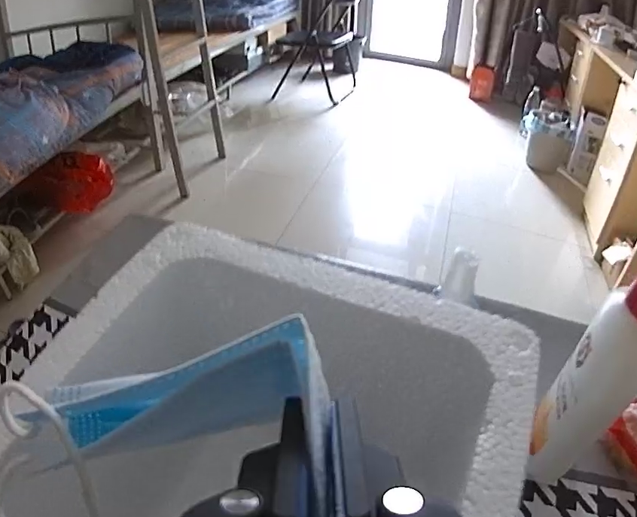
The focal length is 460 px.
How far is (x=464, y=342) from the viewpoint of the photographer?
0.164 m

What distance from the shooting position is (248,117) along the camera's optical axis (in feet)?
8.372

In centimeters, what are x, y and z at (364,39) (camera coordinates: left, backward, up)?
(-36.2, -341.5, 176.8)

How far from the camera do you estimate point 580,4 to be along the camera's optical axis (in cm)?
255.5

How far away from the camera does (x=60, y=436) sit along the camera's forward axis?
123 mm

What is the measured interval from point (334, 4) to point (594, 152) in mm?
1745

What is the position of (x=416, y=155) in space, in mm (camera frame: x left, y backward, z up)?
(-492, -2257, 523)

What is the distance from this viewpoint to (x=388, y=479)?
0.287 ft

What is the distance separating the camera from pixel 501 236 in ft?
5.838

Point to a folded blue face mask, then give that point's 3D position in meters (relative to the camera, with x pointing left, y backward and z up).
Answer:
[197, 390], at (0.032, -0.115, -0.034)

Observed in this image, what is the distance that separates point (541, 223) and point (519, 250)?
0.860 ft

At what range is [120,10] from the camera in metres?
2.631

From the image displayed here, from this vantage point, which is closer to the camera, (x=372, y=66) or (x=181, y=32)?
(x=181, y=32)

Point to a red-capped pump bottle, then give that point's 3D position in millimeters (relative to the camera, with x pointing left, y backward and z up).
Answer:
(604, 375), at (-154, -208, -60)

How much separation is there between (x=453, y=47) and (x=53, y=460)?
3771mm

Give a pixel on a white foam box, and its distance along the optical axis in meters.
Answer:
[242,263], 0.191 meters

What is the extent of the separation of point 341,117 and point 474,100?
1.080 m

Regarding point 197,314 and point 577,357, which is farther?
point 577,357

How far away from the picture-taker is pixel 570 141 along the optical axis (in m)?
2.095

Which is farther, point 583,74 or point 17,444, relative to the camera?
point 583,74
